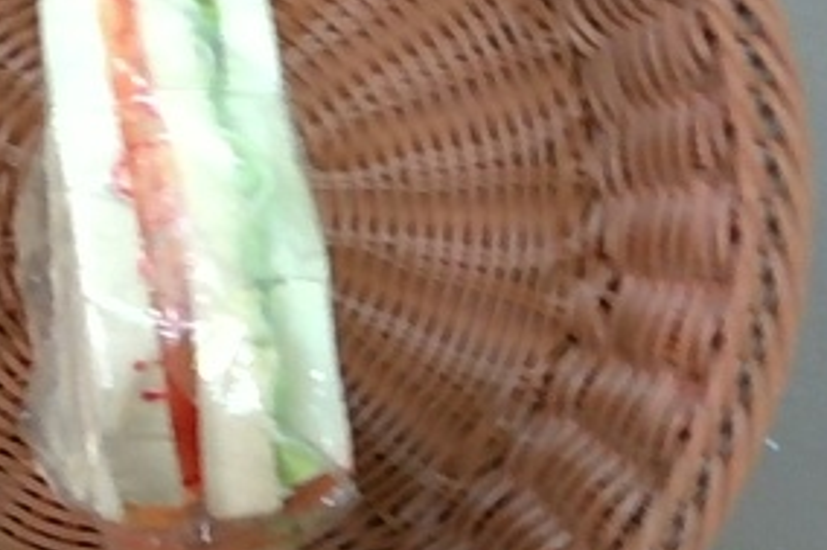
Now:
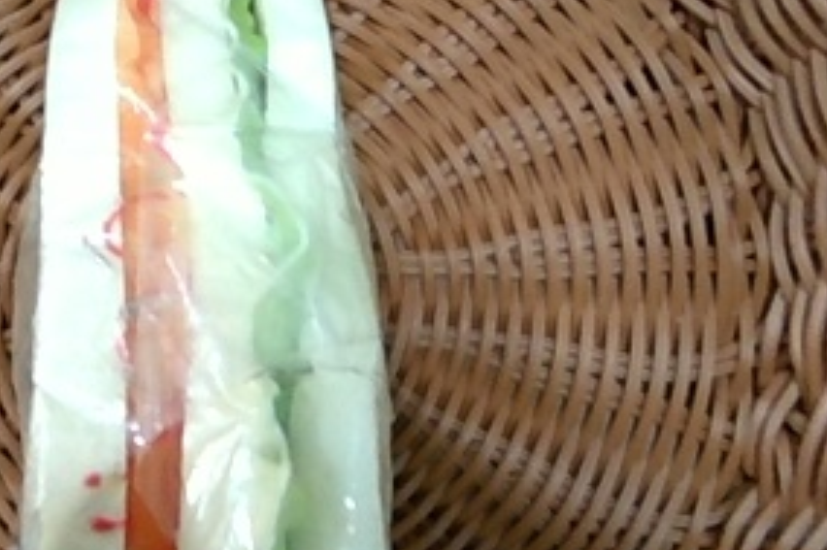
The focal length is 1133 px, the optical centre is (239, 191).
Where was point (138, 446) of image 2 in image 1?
[169, 339]
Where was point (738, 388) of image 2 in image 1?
[567, 272]
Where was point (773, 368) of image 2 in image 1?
[593, 256]
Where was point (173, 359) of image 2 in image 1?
[183, 275]
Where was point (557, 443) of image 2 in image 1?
[433, 317]
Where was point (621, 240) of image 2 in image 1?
[483, 160]
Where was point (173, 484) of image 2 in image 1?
[189, 365]
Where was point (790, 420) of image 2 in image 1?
[604, 295]
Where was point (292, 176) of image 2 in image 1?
[253, 129]
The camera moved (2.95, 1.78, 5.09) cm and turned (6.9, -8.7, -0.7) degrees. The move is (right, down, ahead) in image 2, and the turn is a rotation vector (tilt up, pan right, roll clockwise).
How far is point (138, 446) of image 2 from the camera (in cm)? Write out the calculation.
Same point in image 1: (169, 339)
Lens distortion: small
With the camera's turn undone = (169, 339) rotated by (-6.9, 8.7, 0.7) degrees = (339, 482)
Shift in x = 339 - 138 = 201 px
Pixels from centre = 339 - 239 = 100 px
Depth = (focal length * move right - pixels from centre * move ahead) / shift = (1133 * 2.95 - 100 * 5.09) / 201 = (3342.35 - 509) / 201 = 2833.35 / 201 = 14.1 cm
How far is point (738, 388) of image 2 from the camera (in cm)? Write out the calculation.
Same point in image 1: (567, 272)
Lens distortion: small
With the camera's turn undone = (567, 272) rotated by (-6.9, 8.7, 0.7) degrees = (769, 426)
Shift in y = 426 - 388 = 38 px
Pixels from centre = 426 - 191 = 235 px
Depth = (focal length * move down - pixels from centre * move ahead) / shift = (1133 * 1.78 - 235 * 5.09) / 38 = (2016.74 - 1196.15) / 38 = 820.59 / 38 = 21.6 cm
